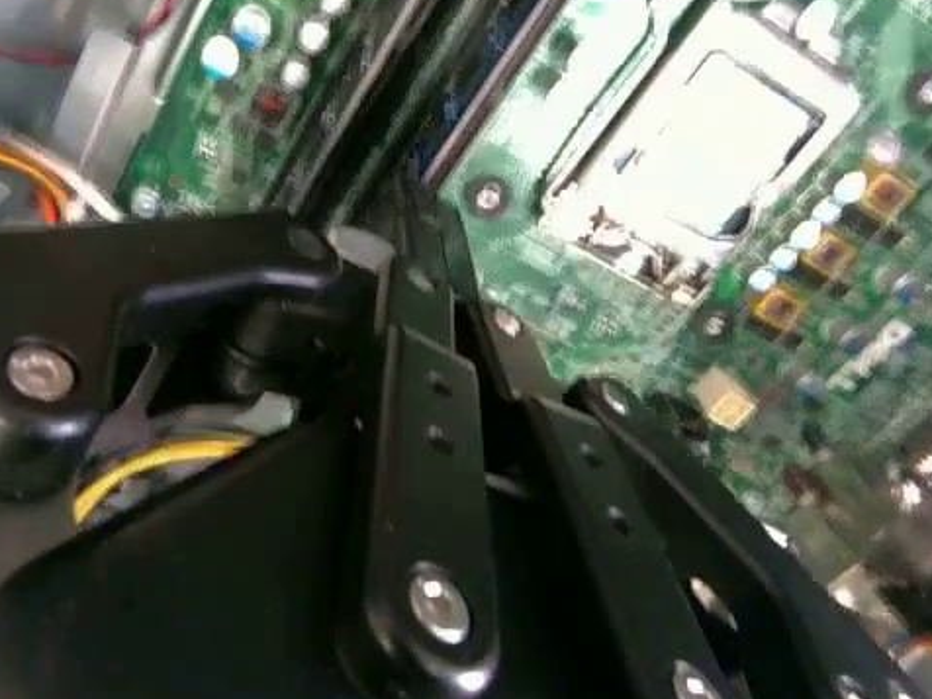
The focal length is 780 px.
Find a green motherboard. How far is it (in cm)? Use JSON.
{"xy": [717, 185], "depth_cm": 18.8}
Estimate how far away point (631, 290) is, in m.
0.208
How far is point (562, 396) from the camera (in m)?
0.124
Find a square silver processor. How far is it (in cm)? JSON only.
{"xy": [739, 108], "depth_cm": 17.9}
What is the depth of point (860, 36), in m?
0.176
